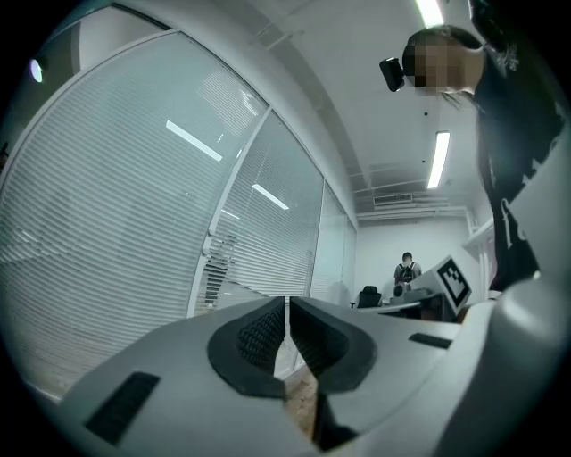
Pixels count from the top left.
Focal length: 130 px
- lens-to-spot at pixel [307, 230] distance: 155 cm
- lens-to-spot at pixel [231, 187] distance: 84 cm
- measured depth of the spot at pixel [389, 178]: 284 cm
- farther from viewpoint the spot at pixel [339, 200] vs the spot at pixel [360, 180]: the spot at pixel [360, 180]
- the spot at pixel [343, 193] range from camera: 276 cm
